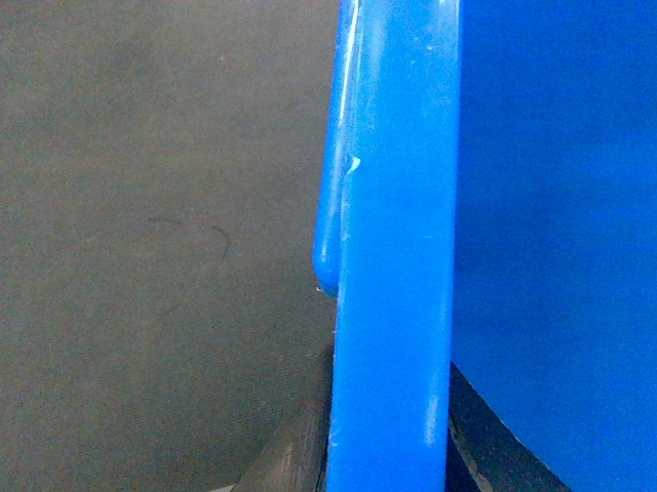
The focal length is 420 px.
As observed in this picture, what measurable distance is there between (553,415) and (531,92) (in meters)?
0.17

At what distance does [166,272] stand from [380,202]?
37.3cm

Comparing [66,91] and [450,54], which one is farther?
[66,91]

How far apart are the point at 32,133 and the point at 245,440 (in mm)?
463

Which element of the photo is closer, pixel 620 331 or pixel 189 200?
pixel 620 331

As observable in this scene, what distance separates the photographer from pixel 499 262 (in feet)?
0.73

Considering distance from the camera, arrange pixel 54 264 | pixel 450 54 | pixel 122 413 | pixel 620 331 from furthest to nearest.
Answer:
pixel 54 264 → pixel 122 413 → pixel 620 331 → pixel 450 54

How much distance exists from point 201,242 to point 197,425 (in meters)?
0.17

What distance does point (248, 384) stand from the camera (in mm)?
339

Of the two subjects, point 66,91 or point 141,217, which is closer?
point 141,217

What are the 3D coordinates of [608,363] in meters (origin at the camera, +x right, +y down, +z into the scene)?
(0.136, 0.054, 0.206)

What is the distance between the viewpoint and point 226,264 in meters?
0.40

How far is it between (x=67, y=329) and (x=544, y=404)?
382 mm

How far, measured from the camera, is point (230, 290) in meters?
0.38

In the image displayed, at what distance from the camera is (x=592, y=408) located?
20.4 cm

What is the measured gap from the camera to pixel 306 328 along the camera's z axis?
1.170 ft

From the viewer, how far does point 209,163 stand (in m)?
0.47

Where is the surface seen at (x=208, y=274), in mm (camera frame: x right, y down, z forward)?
(-121, 17, 393)

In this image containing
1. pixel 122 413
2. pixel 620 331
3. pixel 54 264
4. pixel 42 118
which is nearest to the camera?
pixel 620 331

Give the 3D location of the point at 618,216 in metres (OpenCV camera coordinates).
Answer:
(0.146, -0.020, 0.213)

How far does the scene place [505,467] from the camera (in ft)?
0.21

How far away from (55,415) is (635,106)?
0.46 metres

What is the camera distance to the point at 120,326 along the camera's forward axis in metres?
0.37
